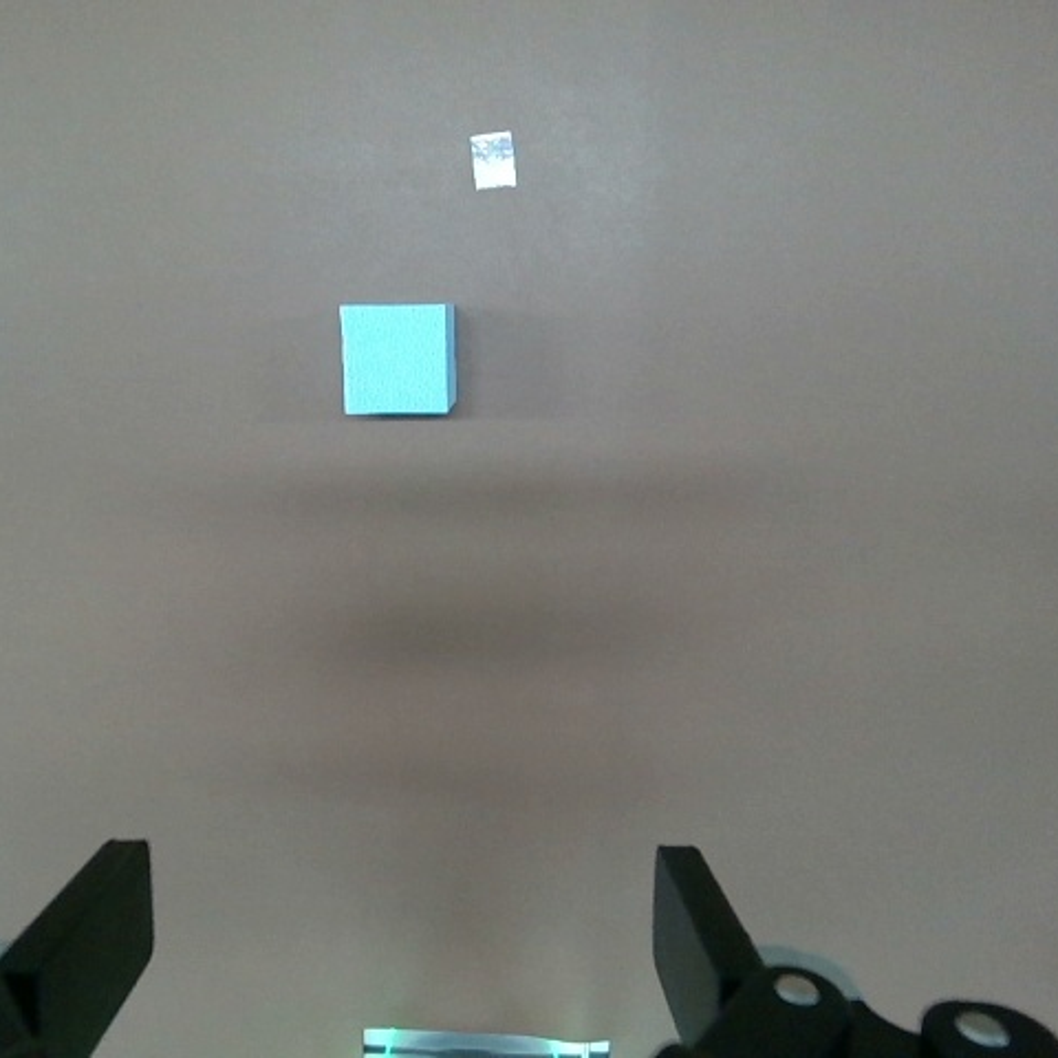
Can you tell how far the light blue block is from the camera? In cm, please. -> 48.0
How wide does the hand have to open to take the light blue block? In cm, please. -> 6.4
